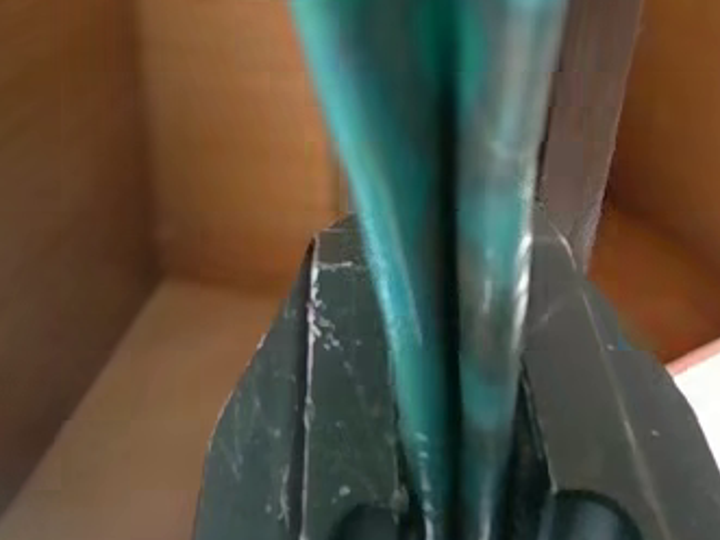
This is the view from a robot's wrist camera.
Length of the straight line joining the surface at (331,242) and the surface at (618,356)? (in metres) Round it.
0.03

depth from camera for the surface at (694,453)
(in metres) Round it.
0.06

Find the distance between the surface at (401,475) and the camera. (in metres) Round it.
0.06

